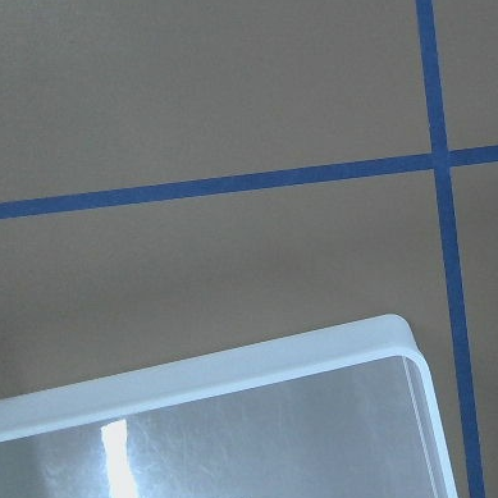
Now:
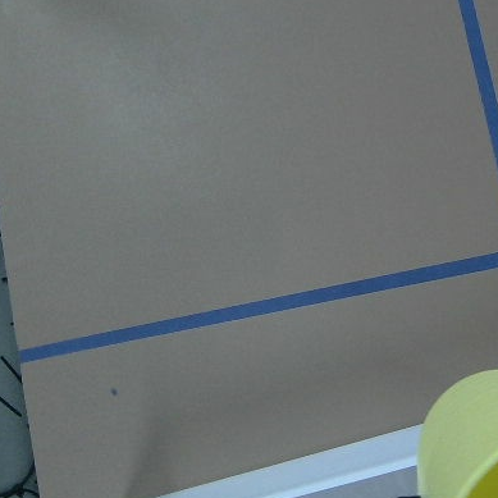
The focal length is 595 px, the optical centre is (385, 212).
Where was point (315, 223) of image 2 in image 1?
[206, 102]
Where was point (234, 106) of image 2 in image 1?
out of view
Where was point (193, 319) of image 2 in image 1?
[51, 202]
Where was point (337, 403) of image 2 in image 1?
[220, 305]
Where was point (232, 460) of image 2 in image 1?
[95, 361]
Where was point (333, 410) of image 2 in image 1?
[215, 312]
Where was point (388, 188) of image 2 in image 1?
[295, 70]
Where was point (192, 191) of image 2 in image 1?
[52, 47]
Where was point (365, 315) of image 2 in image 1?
[259, 212]
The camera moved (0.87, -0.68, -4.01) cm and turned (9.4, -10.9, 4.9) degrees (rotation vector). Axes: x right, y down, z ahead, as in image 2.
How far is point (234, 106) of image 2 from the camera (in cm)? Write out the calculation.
Same point in image 1: out of view, so can't triangulate
Estimated depth ≈ 42.9 cm
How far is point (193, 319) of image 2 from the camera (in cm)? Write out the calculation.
Same point in image 1: (51, 202)
Lens distortion: small
With the camera's turn undone = (51, 202) rotated by (-9.4, 10.9, -4.9) degrees = (188, 319)
Disparity in x = 188 - 193 = -5 px, too small to triangulate
Estimated depth ≈ 42.5 cm
